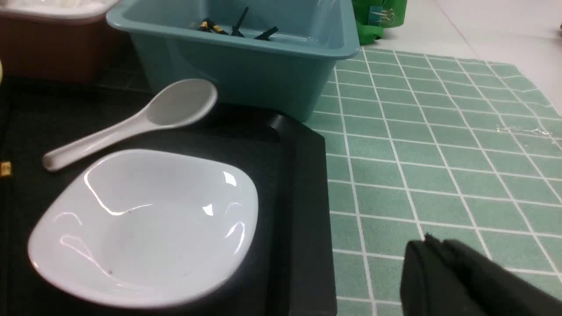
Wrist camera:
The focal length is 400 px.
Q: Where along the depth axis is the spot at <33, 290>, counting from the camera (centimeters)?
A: 24.5cm.
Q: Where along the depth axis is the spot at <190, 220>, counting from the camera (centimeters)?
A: 29.9cm.
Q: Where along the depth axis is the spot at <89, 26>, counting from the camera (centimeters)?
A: 38.7cm.
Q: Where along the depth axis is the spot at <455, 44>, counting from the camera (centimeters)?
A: 69.8cm.
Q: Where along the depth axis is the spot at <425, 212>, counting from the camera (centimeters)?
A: 34.5cm.
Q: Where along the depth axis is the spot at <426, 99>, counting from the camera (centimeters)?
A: 51.8cm.
